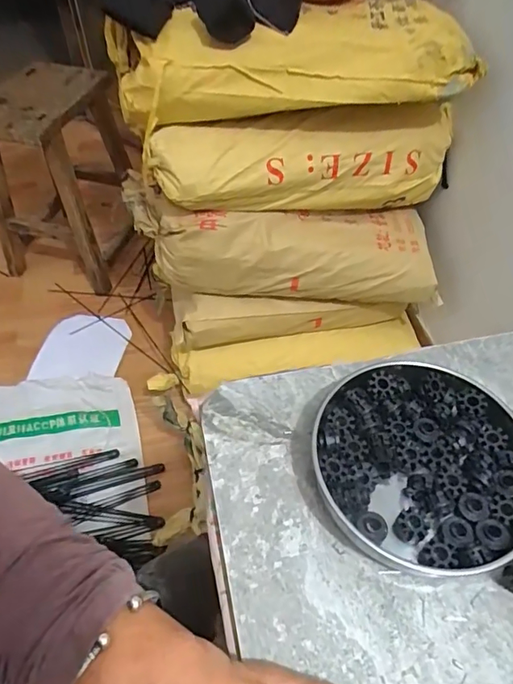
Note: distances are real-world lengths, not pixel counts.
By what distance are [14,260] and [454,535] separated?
5.731 ft

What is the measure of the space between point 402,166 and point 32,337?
1188 mm

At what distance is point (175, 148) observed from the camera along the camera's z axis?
85.5cm

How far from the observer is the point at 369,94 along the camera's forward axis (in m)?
0.866

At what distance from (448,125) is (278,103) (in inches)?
15.76

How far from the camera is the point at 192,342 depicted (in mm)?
1124

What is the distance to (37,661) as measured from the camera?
21.7 centimetres

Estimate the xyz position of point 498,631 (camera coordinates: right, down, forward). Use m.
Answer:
(0.131, 0.157, 0.252)

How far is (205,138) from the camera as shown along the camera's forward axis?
897 millimetres

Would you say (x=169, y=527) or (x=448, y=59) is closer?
(x=448, y=59)

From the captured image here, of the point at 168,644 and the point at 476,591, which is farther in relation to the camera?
the point at 476,591

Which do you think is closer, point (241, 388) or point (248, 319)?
point (241, 388)

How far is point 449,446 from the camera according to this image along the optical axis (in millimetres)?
308

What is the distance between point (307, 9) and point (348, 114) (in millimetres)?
183

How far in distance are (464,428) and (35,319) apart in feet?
4.996

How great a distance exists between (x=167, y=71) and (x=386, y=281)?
59.2 centimetres

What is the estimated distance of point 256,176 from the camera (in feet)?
2.988

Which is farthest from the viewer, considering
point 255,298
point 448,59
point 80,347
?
point 80,347

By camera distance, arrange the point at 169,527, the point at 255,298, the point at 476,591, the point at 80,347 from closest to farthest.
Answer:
the point at 476,591
the point at 169,527
the point at 255,298
the point at 80,347

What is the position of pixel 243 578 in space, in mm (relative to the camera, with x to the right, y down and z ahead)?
(-7, 134, 271)

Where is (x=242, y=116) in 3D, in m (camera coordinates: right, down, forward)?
(-0.024, -0.406, 0.884)

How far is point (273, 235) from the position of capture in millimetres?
1005

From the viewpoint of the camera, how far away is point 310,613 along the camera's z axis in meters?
0.258
